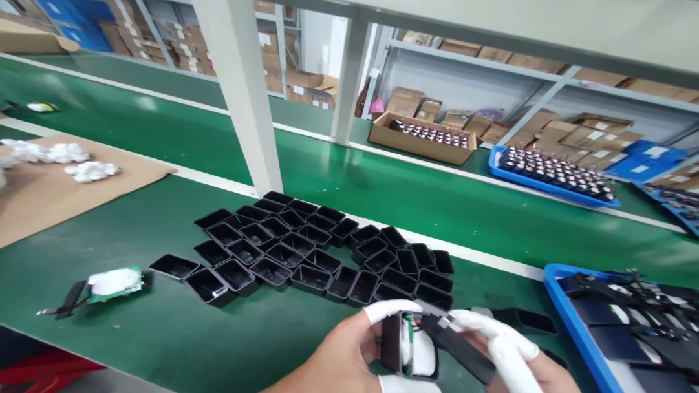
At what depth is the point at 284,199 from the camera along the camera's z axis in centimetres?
41.5

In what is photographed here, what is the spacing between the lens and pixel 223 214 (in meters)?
0.36

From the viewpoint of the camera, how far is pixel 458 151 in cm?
76.3

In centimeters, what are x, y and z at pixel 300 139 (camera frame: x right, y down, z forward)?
(-17.8, -27.4, 77.1)

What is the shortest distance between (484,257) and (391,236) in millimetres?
230

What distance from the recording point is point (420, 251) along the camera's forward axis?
359 millimetres

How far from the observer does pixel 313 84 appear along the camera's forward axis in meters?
2.76

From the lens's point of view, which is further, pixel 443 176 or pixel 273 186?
pixel 443 176

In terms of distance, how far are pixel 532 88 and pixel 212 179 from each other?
3.64 m

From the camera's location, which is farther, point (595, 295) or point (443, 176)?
point (443, 176)

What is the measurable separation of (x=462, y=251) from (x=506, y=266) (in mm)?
103

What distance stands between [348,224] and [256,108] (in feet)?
0.91

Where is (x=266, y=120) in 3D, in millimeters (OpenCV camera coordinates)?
(-124, -150, 323)

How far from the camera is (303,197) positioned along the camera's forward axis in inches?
20.10

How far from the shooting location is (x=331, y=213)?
40.5 cm

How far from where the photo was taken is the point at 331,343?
0.16 meters

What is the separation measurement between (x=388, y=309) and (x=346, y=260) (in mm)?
197

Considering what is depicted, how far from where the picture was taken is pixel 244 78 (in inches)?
10.19

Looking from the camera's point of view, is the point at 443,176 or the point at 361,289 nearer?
the point at 361,289

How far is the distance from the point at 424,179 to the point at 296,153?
46.2 cm

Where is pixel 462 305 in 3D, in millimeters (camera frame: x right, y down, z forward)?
(198, 253, 329)
